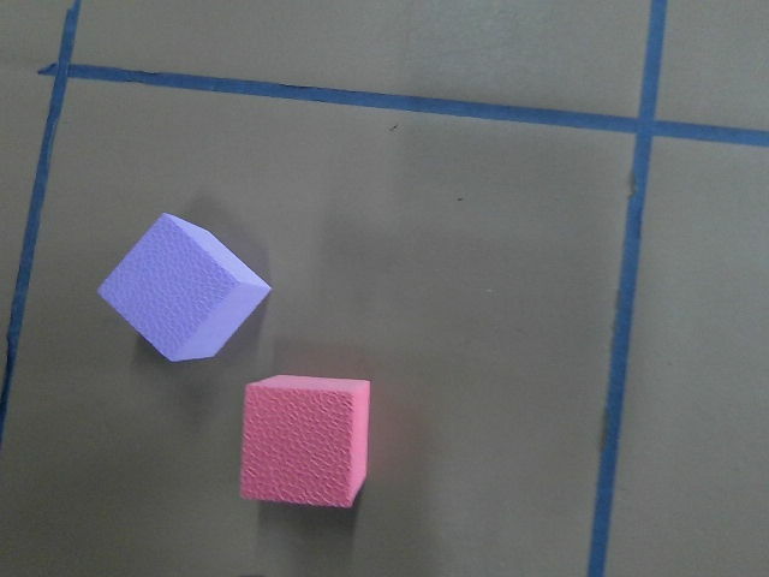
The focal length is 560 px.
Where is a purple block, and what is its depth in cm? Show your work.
Location: (180, 287)
Edge pixels: (133, 246), (231, 333)
Size in the image = sqrt((231 - 133)^2 + (333 - 246)^2) = 131 px
Physical size: about 7.9 cm
Depth = focal length * physical size / size in the image = 560 * 7.9 / 131 = 33.8 cm
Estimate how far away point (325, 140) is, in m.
0.37
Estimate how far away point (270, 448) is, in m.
0.30
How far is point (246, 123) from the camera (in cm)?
37.8
